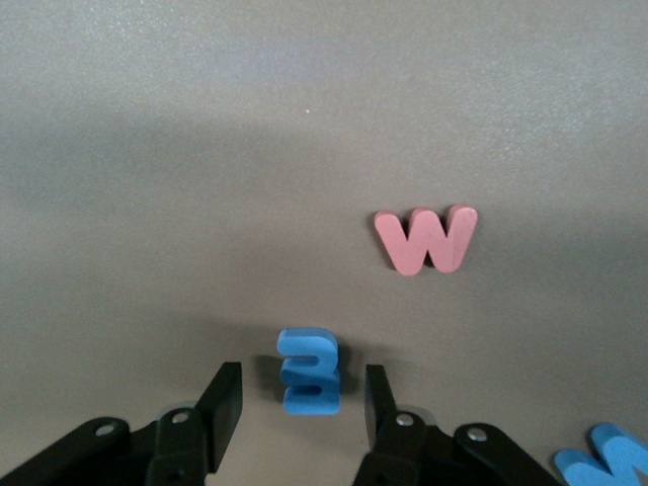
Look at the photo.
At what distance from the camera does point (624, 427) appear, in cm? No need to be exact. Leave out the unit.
16
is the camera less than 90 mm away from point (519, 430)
no
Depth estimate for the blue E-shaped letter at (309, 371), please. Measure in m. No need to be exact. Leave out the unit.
0.15
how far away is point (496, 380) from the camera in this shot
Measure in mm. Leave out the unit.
161
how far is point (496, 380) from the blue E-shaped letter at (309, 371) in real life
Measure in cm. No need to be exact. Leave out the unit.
8
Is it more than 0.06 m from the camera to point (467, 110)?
yes
